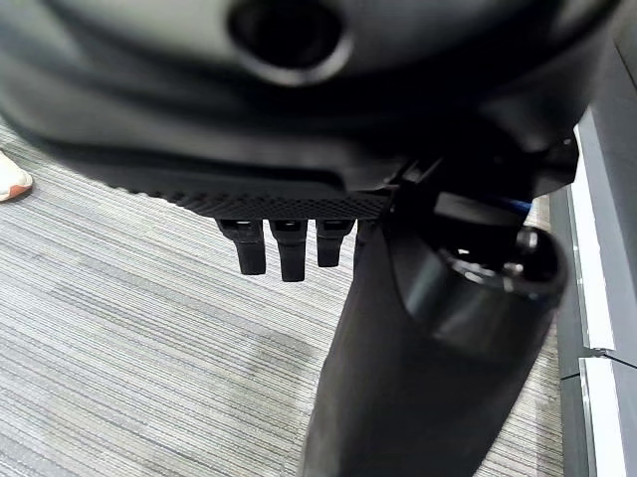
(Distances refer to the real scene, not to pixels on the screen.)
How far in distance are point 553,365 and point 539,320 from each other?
28.47 inches

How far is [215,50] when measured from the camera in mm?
45

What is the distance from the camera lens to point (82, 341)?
0.51 m

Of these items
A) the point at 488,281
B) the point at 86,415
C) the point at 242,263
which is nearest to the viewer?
the point at 488,281

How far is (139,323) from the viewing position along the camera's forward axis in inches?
21.10

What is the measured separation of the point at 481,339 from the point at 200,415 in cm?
55.2

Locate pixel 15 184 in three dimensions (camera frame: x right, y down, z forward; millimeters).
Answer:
(-631, -130, 593)

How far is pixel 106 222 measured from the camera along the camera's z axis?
61.2cm

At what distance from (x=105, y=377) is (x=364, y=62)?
62.8 cm

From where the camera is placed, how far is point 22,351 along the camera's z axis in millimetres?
485

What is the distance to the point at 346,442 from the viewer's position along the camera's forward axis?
0.293ft

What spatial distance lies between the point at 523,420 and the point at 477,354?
2.174 feet

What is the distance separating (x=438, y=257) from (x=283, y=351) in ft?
1.75

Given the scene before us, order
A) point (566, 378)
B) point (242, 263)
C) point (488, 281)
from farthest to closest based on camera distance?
point (566, 378) → point (242, 263) → point (488, 281)

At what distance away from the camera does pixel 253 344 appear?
552mm

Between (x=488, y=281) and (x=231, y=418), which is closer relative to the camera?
(x=488, y=281)

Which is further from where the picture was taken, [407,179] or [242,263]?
[242,263]

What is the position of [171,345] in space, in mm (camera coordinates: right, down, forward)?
(-282, 168, 528)

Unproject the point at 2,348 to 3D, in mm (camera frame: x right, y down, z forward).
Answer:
(-538, 161, 482)

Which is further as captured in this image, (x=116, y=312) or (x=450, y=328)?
(x=116, y=312)

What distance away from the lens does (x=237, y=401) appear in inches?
19.96

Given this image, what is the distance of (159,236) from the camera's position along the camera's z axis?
616mm

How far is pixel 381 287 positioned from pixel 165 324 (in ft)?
1.88
